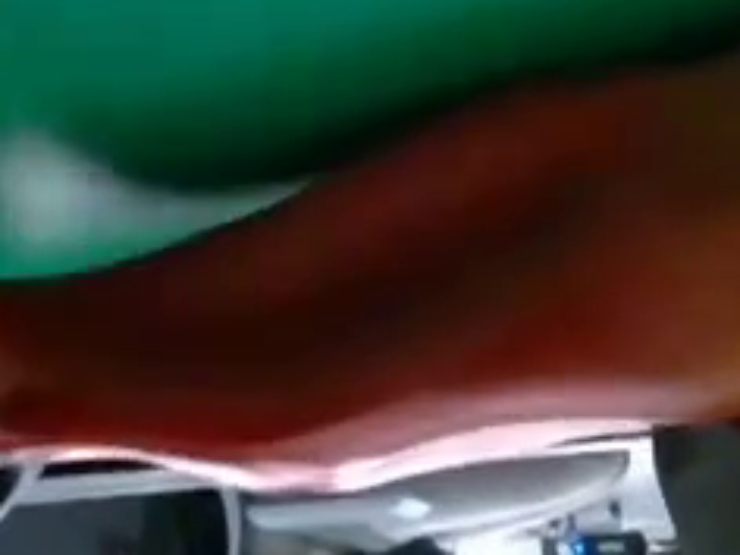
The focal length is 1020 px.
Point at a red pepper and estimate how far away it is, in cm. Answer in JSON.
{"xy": [725, 236], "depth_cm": 9.0}
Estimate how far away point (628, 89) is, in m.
0.10
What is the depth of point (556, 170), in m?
0.10
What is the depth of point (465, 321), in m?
0.10
